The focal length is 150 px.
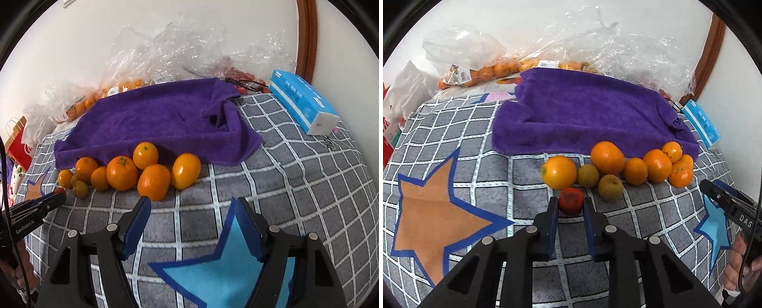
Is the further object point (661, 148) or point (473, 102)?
point (473, 102)

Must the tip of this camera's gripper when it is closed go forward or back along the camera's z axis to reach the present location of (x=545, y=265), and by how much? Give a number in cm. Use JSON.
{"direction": "back", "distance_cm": 3.3}

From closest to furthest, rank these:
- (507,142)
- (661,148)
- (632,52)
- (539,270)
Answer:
(539,270), (507,142), (661,148), (632,52)

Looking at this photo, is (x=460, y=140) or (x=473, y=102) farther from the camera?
(x=473, y=102)

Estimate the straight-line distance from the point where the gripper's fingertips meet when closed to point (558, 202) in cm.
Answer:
1.8

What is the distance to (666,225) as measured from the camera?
13.8cm

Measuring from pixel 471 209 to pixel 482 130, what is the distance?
4.46 inches

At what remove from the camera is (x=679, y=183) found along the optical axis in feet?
0.539

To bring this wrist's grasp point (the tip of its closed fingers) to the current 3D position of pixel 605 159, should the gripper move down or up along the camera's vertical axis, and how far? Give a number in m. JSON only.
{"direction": "up", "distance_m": 0.040}

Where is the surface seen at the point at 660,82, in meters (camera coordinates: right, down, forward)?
(0.259, -0.234, 0.306)

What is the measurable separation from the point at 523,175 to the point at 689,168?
22.4cm

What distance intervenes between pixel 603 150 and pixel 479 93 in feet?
0.904

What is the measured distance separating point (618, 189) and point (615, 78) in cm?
28.5

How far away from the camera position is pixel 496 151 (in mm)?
152

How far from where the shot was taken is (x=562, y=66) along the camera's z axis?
0.971 ft

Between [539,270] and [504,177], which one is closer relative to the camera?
[539,270]

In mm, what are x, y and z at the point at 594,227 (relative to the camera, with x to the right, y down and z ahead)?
(14, 36, 77)

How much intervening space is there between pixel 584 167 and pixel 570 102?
0.149 meters

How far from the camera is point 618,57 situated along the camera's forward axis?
0.284 metres

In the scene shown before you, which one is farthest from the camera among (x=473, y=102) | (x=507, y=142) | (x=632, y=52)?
(x=632, y=52)

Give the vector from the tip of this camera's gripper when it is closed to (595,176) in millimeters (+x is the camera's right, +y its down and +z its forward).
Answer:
(26, -23, 16)

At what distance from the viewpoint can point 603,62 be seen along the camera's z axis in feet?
0.986

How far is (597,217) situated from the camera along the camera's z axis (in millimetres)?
88

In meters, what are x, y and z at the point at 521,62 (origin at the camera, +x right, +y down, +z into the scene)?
(-0.129, -0.272, 0.303)

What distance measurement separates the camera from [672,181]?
17.4 cm

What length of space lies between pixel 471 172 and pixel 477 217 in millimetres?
53

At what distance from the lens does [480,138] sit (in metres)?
0.166
